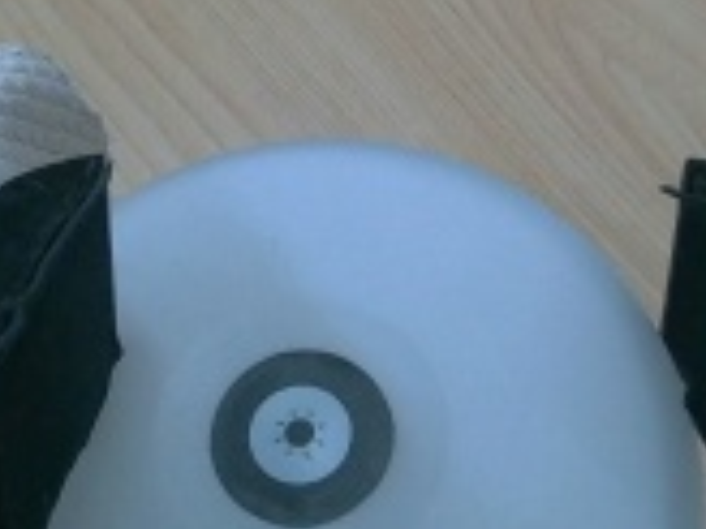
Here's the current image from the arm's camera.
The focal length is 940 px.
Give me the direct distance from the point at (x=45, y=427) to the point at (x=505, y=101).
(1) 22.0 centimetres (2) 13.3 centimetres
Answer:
(1) 22.0 centimetres
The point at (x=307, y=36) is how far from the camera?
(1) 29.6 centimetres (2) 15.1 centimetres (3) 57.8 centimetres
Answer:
(1) 29.6 centimetres
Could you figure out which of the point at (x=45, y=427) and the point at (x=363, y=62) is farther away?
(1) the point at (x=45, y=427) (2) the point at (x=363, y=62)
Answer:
(2) the point at (x=363, y=62)
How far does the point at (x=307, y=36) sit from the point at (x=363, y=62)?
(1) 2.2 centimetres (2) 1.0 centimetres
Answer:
(1) 2.2 centimetres
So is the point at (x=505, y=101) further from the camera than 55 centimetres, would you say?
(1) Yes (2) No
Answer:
(2) No
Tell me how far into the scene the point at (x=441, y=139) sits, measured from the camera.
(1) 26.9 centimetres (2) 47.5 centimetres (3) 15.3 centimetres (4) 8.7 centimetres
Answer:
(1) 26.9 centimetres
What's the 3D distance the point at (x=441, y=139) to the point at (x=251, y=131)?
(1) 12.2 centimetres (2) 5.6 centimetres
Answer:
(2) 5.6 centimetres
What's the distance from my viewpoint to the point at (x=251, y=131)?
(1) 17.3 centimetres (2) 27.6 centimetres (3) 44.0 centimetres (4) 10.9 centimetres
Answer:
(2) 27.6 centimetres
